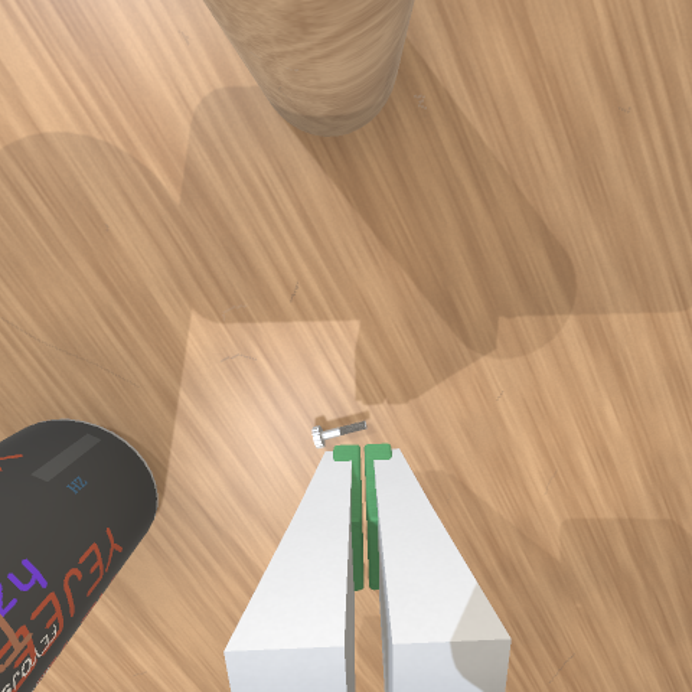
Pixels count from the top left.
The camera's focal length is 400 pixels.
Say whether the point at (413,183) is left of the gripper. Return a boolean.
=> false
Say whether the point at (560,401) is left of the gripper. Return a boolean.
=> false
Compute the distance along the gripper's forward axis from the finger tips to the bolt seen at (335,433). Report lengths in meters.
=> The axial distance from the jaws to the bolt seen at (335,433) is 0.025 meters.
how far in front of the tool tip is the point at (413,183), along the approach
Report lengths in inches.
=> To be level with the point at (413,183), the gripper must still advance 1.3 inches.
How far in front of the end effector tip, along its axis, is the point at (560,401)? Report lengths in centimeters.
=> The point at (560,401) lies ahead of the gripper tips, along the gripper axis, by 3.0 centimeters.
